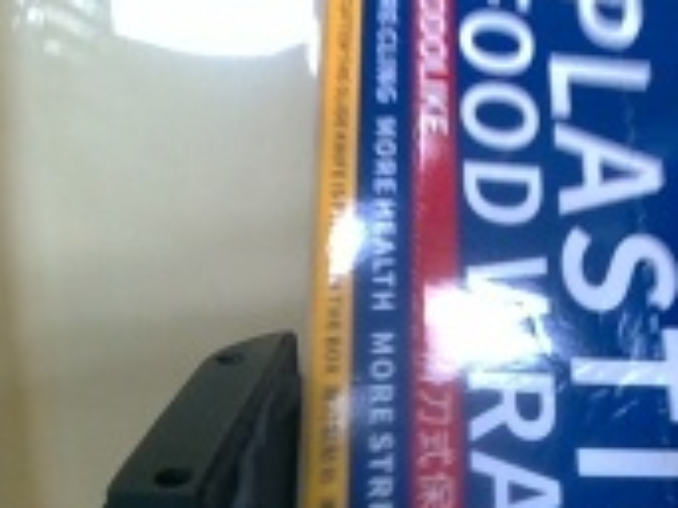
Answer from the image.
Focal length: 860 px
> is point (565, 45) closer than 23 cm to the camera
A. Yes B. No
A
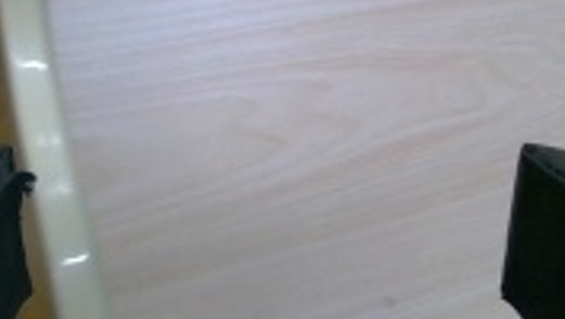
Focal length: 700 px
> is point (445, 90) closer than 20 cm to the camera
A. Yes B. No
B
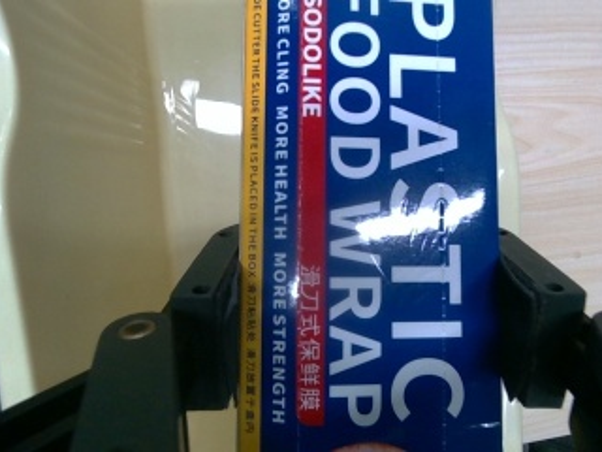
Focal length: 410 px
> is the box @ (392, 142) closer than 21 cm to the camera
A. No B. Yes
B
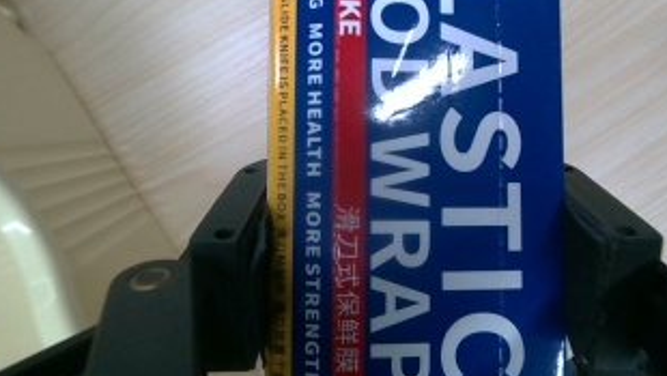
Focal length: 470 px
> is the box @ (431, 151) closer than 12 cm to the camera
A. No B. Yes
B
